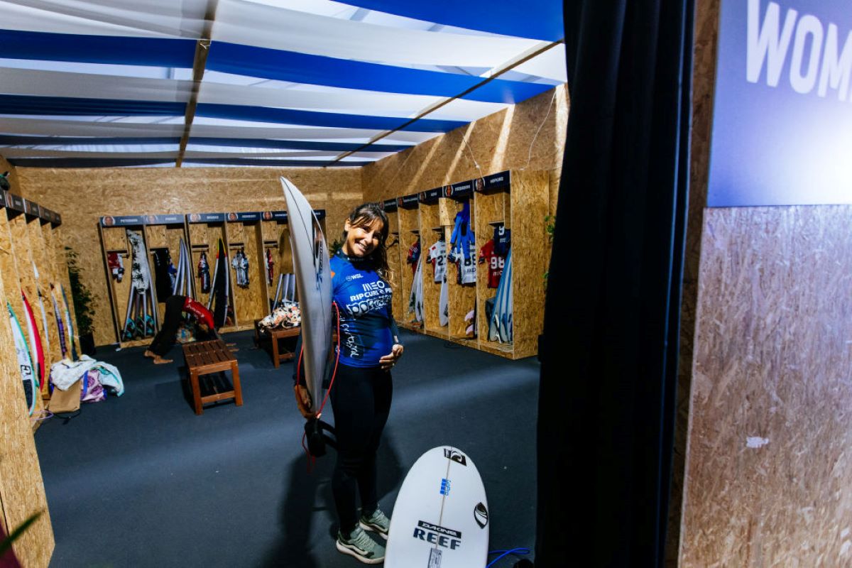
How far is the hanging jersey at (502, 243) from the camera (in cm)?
457.8
